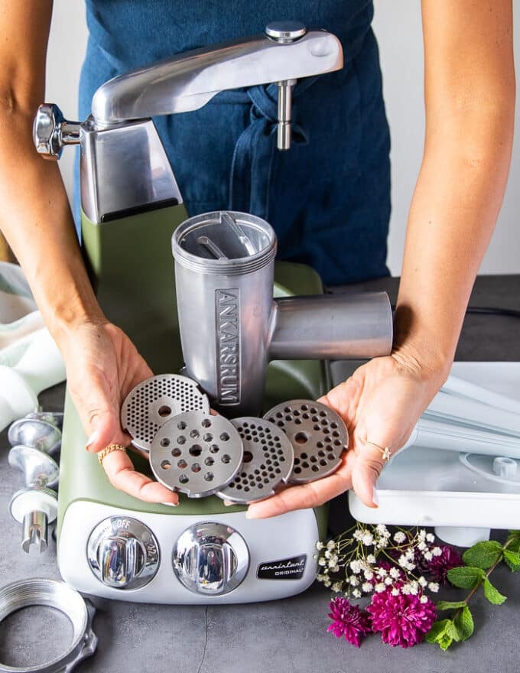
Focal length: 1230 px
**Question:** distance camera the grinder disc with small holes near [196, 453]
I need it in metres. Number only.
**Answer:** 0.922

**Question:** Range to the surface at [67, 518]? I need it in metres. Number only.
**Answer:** 0.932

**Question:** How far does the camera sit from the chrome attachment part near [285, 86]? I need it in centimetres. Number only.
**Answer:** 92.1

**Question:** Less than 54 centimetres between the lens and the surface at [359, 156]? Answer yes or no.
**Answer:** No.

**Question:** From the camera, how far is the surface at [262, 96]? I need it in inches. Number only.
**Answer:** 44.3

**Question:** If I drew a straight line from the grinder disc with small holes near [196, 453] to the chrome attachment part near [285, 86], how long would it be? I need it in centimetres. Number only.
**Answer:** 28.4

